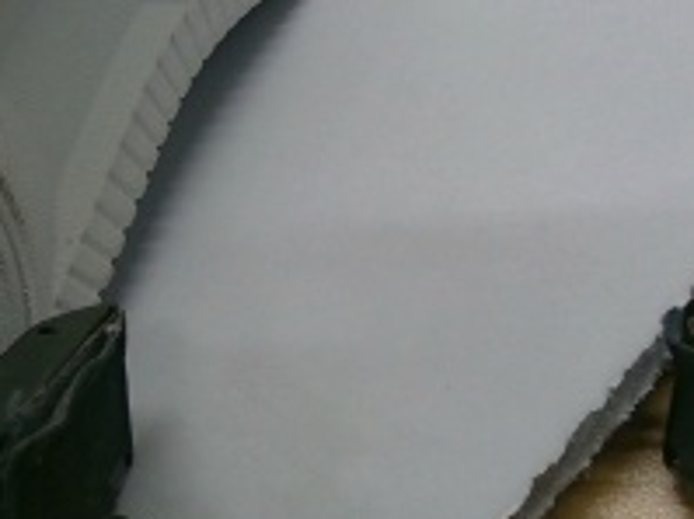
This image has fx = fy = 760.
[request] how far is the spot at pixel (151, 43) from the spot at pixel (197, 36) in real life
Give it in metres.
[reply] 0.012 m
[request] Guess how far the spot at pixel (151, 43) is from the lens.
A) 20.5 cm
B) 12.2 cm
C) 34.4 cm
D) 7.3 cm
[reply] B
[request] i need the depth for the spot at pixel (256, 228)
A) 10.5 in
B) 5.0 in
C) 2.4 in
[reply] B
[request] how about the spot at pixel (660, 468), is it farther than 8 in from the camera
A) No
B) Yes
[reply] A
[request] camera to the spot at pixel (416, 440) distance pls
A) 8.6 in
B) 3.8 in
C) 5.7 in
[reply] B
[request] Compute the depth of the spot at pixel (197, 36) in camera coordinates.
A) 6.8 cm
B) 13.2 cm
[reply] B
